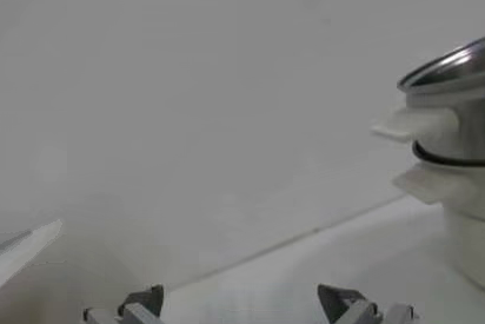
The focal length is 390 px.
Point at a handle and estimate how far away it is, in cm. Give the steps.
Pixel: (412, 125)
Opposite edges: (376, 124), (458, 124)
Size in pixels = 458 - 376 = 82 px
True size ≈ 7.3 cm
Distance from the camera = focal length × true size / size in pixels = 390 × 7.3 / 82 = 34.7 cm
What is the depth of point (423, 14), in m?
0.609
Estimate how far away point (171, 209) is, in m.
0.685
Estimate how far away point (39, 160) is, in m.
0.662
